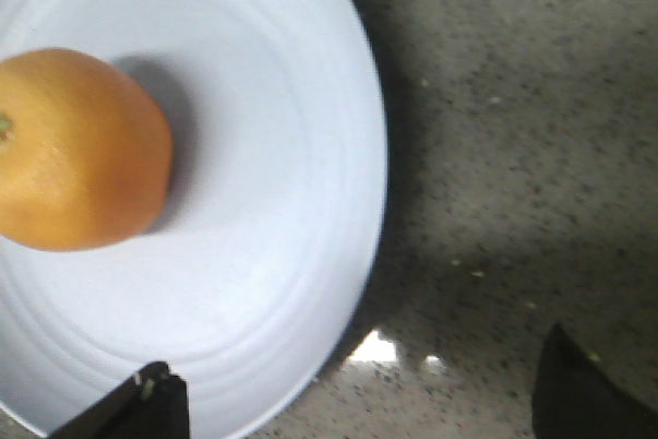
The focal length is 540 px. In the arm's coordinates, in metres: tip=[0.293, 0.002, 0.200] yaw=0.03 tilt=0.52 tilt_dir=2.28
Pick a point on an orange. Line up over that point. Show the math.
Orange: pixel (76, 153)
Going straight down, the gripper lands at: (438, 341)
Offset right in the picture ≈ -0.106 m
Offset up in the picture ≈ 0.067 m
Picture right, in the arm's axes = (cos(yaw), sin(yaw)) = (cos(0.03), sin(0.03)) = (1.000, 0.030)
Picture up, in the arm's axes = (-sin(yaw), cos(yaw)) = (-0.030, 1.000)
Move = offset right * picture right + offset up * picture up = -0.106 * (1.000, 0.030) + 0.067 * (-0.030, 1.000) = (-0.108, 0.064) m
Goal = tip + move = (0.293, 0.002) + (-0.108, 0.064) = (0.185, 0.066) m
Length of the move = sqrt((-0.108)^2 + 0.064^2) = 0.126 m
Lined up already (within 0.02 m)? 0.126 >= 0.02, so no
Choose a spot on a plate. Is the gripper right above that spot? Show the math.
Plate: pixel (263, 251)
Going straight down, the gripper lands at: (438, 341)
Offset right in the picture ≈ -0.070 m
Offset up in the picture ≈ 0.035 m
Picture right, in the arm's axes = (cos(yaw), sin(yaw)) = (cos(0.03), sin(0.03)) = (1.000, 0.030)
Picture up, in the arm's axes = (-sin(yaw), cos(yaw)) = (-0.030, 1.000)
Move = offset right * picture right + offset up * picture up = -0.070 * (1.000, 0.030) + 0.035 * (-0.030, 1.000) = (-0.071, 0.033) m
Goal = tip + move = (0.293, 0.002) + (-0.071, 0.033) = (0.222, 0.035) m
Length of the move = sqrt((-0.071)^2 + 0.033^2) = 0.078 m
Lined up (within 0.02 m)? 0.078 >= 0.02, so no
